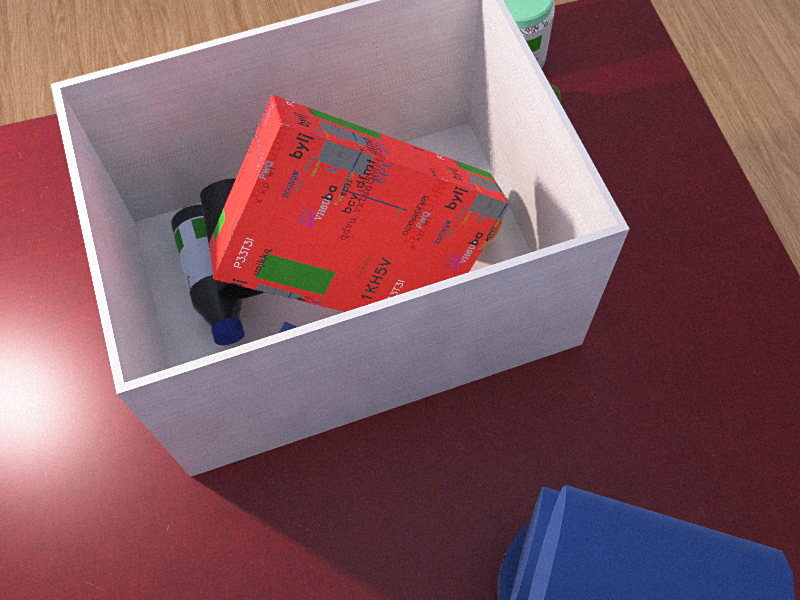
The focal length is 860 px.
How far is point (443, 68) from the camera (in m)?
0.888
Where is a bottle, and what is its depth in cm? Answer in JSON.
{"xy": [201, 277], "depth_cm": 84.4}
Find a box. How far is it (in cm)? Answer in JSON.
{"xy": [348, 213], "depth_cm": 73.5}
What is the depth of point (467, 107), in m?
0.959
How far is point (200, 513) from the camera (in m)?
0.794
